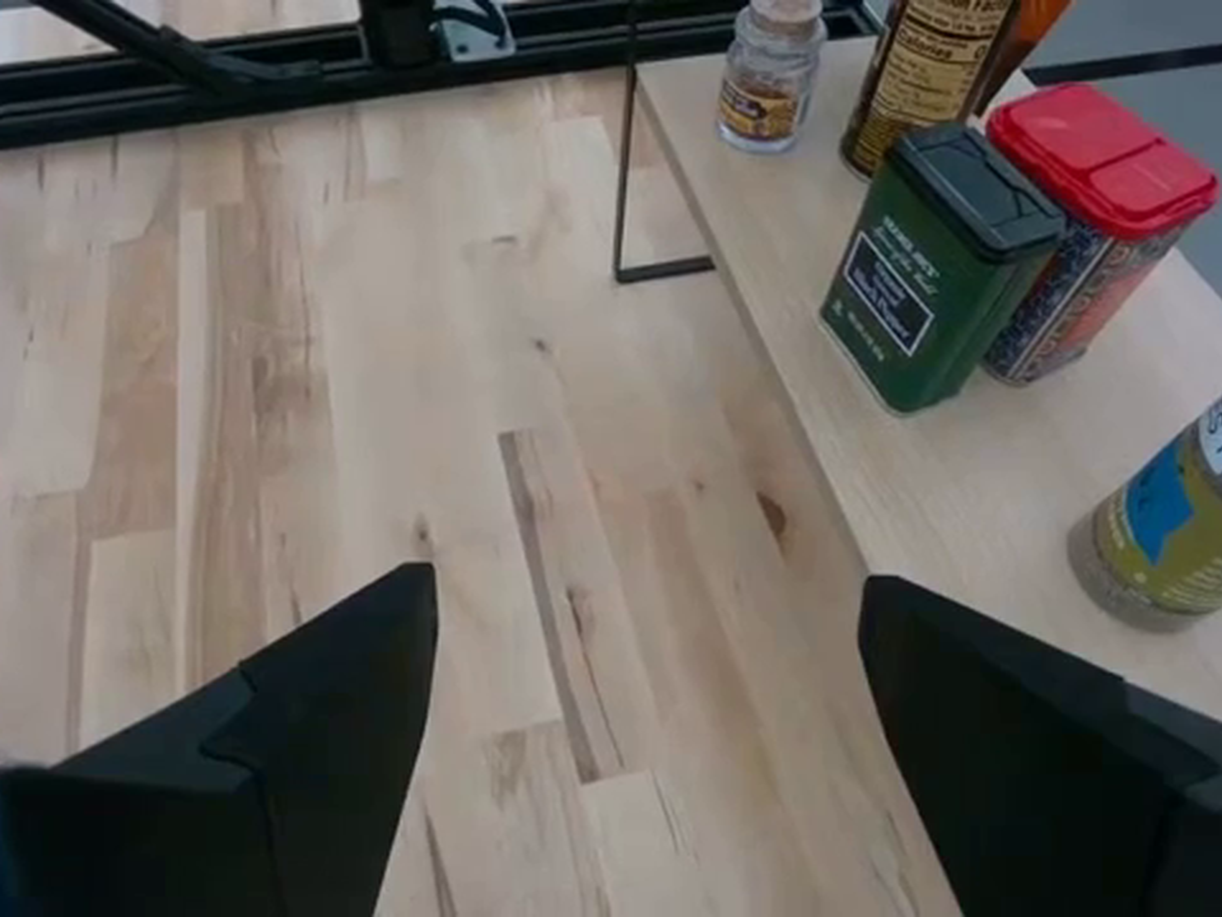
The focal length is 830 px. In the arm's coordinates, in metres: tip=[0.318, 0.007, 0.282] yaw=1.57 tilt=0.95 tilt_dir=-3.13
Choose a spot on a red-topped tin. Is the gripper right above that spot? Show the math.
Red-topped tin: at (1095, 156)
Spot straight below the gripper: (612, 885)
Offset right in the picture ≈ 0.155 m
Offset up in the picture ≈ 0.183 m
Picture right, in the arm's axes = (cos(yaw), sin(yaw)) = (cos(1.57), sin(1.57)) = (0.001, 1.000)
Picture up, in the arm's axes = (-sin(yaw), cos(yaw)) = (-1.000, 0.001)
Move = offset right × picture right + offset up × picture up = 0.155 × (0.001, 1.000) + 0.183 × (-1.000, 0.001) = (-0.183, 0.155) m
New position = tip + move = (0.318, 0.007) + (-0.183, 0.155) = (0.135, 0.162) m
Length of the move = √((-0.183)² + 0.155²) = 0.240 m
Lined up (within 0.02 m)? 0.240 ≥ 0.02, so no
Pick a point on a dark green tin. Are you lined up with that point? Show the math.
Dark green tin: at (961, 227)
Spot straight below the gripper: (612, 885)
Offset right in the picture ≈ 0.104 m
Offset up in the picture ≈ 0.151 m
Picture right, in the arm's axes = (cos(yaw), sin(yaw)) = (cos(1.57), sin(1.57)) = (0.001, 1.000)
Picture up, in the arm's axes = (-sin(yaw), cos(yaw)) = (-1.000, 0.001)
Move = offset right × picture right + offset up × picture up = 0.104 × (0.001, 1.000) + 0.151 × (-1.000, 0.001) = (-0.151, 0.104) m
New position = tip + move = (0.318, 0.007) + (-0.151, 0.104) = (0.167, 0.111) m
Length of the move = √((-0.151)² + 0.104²) = 0.183 m
Lined up (within 0.02 m)? 0.183 ≥ 0.02, so no
